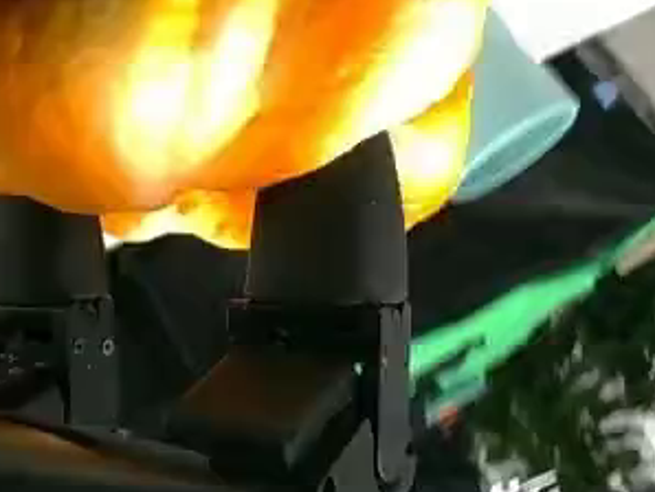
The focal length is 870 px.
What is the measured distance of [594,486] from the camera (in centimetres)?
437.6

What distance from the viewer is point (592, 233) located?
3.483 ft

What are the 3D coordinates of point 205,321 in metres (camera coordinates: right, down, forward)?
(-0.123, 0.077, 0.858)

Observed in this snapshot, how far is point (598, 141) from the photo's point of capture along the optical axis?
1092 mm

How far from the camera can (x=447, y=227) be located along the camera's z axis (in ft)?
3.170

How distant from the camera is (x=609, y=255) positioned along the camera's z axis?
1.105m

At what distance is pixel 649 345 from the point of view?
13.930 feet

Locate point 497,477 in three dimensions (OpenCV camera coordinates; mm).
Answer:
(883, 1213, 4487)

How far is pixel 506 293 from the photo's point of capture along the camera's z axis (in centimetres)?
99.4

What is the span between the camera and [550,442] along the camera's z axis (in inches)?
173.70

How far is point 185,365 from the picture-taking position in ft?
2.757
